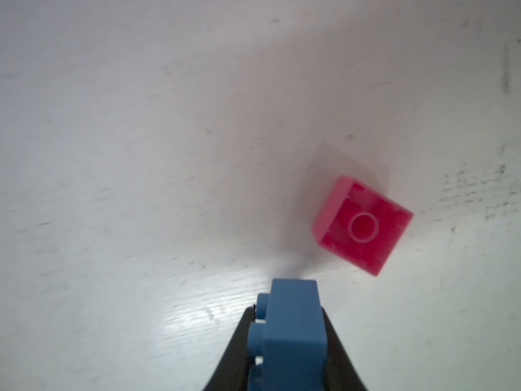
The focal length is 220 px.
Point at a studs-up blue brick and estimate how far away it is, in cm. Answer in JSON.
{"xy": [288, 340], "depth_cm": 6.6}
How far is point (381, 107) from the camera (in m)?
0.112
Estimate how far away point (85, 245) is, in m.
0.119
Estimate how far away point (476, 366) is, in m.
0.135
